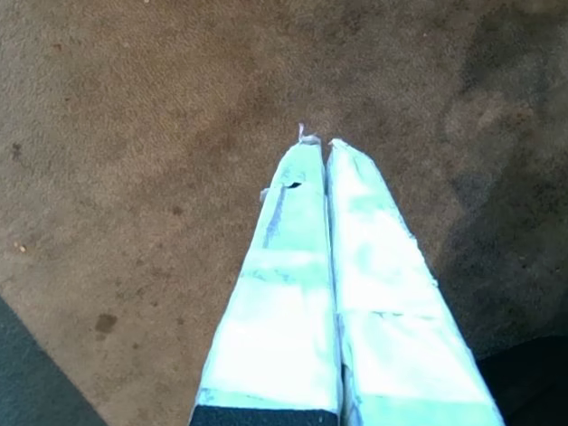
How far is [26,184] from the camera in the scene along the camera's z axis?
558mm

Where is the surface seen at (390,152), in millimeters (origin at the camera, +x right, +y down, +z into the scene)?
(98, -57, 549)

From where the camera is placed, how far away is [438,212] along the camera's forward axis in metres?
0.563

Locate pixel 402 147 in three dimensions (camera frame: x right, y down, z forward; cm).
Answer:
(11.0, -6.1, 54.9)

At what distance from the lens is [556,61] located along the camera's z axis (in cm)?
52.8

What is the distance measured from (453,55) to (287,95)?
15.4cm

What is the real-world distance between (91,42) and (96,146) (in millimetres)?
97

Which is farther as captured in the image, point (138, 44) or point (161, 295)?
point (161, 295)

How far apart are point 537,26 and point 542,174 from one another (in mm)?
135

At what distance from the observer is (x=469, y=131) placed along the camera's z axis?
1.786ft

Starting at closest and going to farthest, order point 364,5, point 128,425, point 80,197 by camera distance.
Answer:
point 364,5
point 80,197
point 128,425

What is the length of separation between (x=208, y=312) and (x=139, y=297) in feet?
0.231

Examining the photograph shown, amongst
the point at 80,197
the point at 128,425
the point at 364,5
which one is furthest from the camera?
the point at 128,425

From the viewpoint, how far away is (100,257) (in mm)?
576

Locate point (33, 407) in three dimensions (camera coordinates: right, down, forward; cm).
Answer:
(-26.5, 20.5, 61.6)

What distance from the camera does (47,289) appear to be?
584mm

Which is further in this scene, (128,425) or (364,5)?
(128,425)

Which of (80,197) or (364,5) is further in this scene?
(80,197)

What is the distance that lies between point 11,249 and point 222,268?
211 mm

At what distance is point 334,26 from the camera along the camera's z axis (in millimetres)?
522

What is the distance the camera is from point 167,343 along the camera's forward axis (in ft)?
1.960

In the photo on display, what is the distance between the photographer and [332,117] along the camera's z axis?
1.778 feet

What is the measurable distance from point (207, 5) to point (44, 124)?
19.0cm
